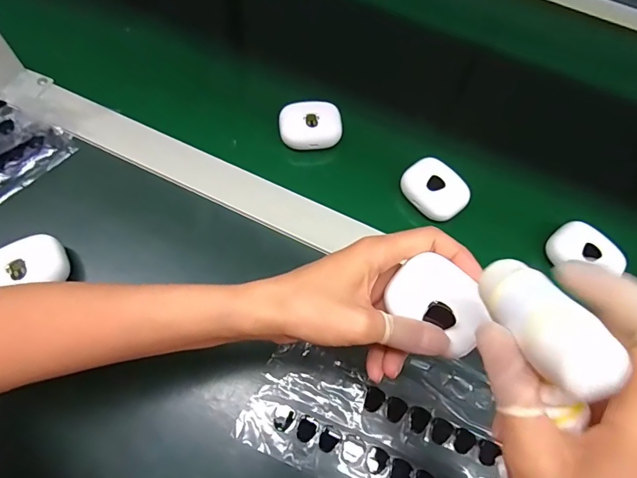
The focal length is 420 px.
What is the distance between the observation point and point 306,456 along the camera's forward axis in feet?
0.983

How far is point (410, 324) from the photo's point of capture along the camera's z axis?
222 millimetres

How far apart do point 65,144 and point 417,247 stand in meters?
0.342

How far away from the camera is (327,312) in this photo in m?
0.211

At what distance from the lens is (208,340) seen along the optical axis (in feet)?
0.759

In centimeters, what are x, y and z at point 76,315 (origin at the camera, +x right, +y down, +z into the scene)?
(-13.0, 4.1, 22.5)

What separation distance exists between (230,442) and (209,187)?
11.08 inches

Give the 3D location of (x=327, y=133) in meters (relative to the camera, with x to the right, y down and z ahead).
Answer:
(0.009, -0.101, 0.401)

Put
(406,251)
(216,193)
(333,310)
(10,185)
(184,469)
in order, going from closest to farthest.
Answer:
(333,310) → (406,251) → (184,469) → (10,185) → (216,193)

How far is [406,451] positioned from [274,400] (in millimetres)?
103

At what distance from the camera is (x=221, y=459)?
0.294m

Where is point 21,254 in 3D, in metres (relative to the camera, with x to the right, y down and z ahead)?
(-0.227, 0.012, 0.320)

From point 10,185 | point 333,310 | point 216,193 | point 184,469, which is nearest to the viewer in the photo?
point 333,310

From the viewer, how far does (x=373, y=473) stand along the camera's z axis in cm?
29.9

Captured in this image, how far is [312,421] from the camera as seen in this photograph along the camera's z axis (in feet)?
1.008

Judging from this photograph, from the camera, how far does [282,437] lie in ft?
0.992

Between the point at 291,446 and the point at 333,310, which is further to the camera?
the point at 291,446

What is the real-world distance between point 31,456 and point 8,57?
36.5 centimetres

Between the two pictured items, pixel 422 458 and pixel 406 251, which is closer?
pixel 406 251

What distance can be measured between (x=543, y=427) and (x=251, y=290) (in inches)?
5.68

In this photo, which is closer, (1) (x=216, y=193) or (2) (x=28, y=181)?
(2) (x=28, y=181)

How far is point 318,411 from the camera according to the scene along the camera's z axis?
310 millimetres

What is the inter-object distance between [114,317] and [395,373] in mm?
156
